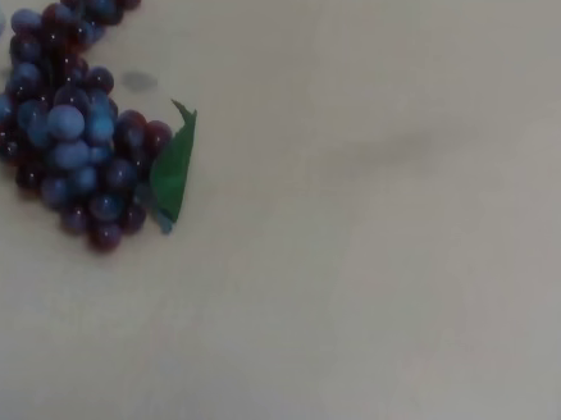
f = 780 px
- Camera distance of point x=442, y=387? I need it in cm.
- 38.9 centimetres
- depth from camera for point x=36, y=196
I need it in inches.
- 18.7 inches
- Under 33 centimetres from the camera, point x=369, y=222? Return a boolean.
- false
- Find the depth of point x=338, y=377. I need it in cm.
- 39.5 centimetres
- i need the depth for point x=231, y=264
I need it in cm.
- 43.9 centimetres
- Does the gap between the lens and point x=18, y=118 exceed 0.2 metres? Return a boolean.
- true
